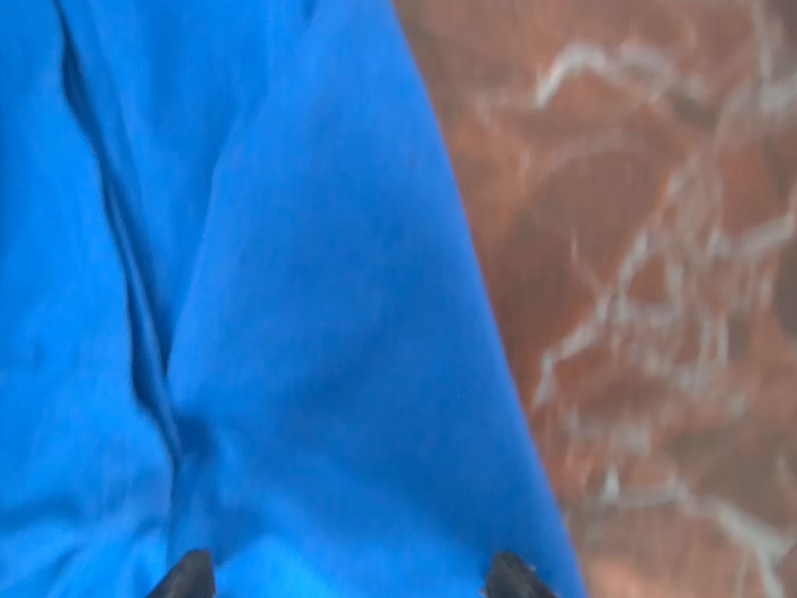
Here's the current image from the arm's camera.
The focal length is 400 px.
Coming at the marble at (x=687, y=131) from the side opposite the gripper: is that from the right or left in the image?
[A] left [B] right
B
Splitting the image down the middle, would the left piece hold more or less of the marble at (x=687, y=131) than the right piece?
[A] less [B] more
A
